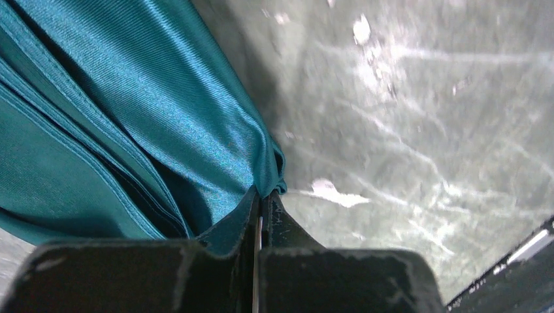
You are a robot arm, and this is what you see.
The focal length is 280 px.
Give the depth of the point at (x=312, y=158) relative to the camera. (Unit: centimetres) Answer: 13.7cm
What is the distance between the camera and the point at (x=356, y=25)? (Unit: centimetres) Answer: 9.9cm
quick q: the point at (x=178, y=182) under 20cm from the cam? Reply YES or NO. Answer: YES
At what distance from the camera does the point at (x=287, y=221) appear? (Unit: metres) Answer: 0.095m
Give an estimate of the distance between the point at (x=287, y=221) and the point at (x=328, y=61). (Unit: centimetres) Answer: 6.2cm
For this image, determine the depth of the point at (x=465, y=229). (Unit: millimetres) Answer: 165mm
